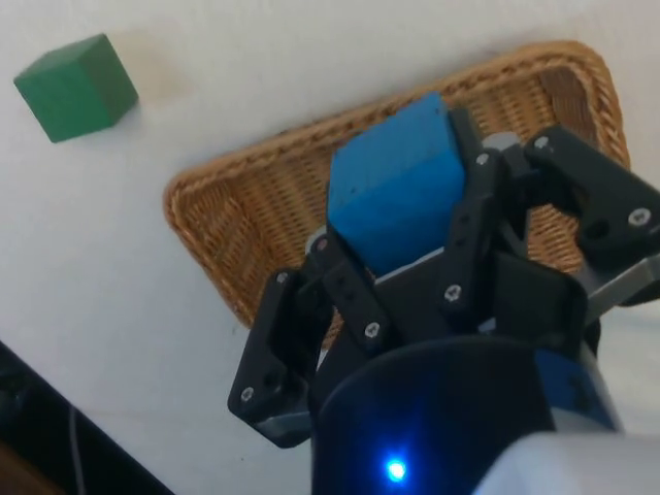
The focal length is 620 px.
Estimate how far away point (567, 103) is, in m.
0.403
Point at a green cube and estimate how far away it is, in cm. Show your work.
Location: (78, 90)
Edge pixels: (34, 113), (122, 66)
Size in the image = √((122 - 34)² + (113 - 66)²) = 100 px
Physical size ≈ 6.7 cm
Depth = focal length × physical size / size in the image = 620 × 6.7 / 100 = 41.5 cm
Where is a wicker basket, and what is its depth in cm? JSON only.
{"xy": [243, 210], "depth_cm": 49.5}
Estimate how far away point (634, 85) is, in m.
0.421
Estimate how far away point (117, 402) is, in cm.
68.4
